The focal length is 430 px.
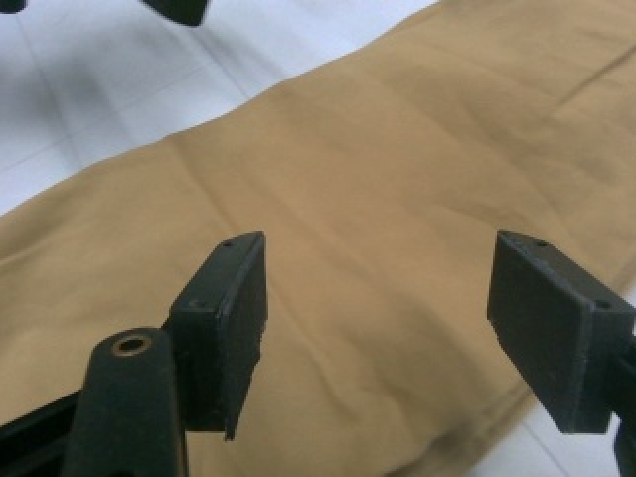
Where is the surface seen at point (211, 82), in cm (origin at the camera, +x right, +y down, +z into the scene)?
(-6.0, -8.8, 24.6)

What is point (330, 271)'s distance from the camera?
0.17 meters

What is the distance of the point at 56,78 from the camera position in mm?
272

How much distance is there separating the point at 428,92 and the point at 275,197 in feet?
0.25

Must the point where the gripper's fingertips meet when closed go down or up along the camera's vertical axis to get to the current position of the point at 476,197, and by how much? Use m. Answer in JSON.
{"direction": "up", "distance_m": 0.022}

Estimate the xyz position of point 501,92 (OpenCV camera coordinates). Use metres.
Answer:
(0.069, -0.055, 0.159)

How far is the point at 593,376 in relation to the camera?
2.56 inches

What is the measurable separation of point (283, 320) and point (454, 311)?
62mm

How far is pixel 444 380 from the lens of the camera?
0.467 ft

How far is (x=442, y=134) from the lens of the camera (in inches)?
6.57

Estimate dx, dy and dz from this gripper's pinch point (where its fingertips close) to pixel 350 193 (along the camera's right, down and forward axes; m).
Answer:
(-0.001, -0.024, 0.058)

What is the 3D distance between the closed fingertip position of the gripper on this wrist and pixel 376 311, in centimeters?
5.0

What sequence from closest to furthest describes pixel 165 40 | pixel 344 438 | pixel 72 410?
pixel 72 410
pixel 344 438
pixel 165 40

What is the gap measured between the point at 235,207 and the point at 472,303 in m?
0.10

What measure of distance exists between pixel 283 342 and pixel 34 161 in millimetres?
179

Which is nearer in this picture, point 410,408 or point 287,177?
point 410,408

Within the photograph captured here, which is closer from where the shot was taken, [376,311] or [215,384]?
[215,384]

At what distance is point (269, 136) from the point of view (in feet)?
0.61

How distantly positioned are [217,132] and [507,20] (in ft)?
0.43

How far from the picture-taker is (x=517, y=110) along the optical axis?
15.6cm

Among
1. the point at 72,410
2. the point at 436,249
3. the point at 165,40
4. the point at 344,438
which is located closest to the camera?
the point at 72,410

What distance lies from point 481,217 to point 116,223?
158mm

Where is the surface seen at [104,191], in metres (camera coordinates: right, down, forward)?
(-0.101, -0.022, 0.210)

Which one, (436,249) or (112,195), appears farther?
(112,195)

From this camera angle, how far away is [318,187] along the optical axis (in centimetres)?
17.4

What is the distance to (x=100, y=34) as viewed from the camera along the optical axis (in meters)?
0.29

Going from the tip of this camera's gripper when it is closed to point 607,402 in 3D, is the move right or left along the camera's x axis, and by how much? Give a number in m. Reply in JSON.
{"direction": "right", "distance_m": 0.031}
